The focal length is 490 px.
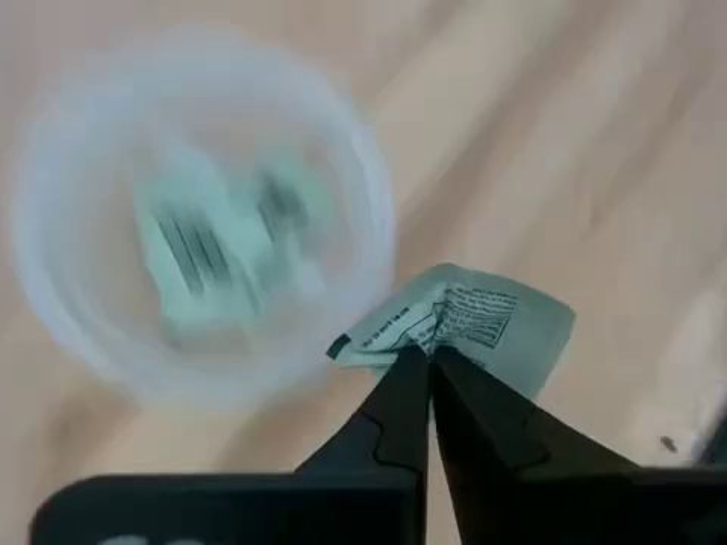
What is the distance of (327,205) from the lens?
200 millimetres

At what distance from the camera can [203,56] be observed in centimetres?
19.1

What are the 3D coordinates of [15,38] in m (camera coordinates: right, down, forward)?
(-0.124, -0.084, 0.179)

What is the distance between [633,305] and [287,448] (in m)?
0.17

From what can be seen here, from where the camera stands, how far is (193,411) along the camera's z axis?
0.19 metres

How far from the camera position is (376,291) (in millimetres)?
203

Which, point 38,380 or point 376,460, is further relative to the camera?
point 38,380

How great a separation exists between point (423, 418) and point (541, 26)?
0.693ft

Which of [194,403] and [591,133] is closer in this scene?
[194,403]

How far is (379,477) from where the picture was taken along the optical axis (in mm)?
35

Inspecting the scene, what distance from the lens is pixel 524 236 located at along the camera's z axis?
21.6 centimetres

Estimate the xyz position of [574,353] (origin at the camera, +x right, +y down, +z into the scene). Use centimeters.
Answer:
(9.7, 3.7, 22.1)

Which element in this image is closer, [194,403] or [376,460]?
[376,460]

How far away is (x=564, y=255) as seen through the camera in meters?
0.22

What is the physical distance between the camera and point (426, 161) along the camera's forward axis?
20.8cm

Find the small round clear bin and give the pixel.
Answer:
(202, 227)

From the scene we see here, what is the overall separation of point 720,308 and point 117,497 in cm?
28.2

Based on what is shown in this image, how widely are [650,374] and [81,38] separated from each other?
0.920 ft
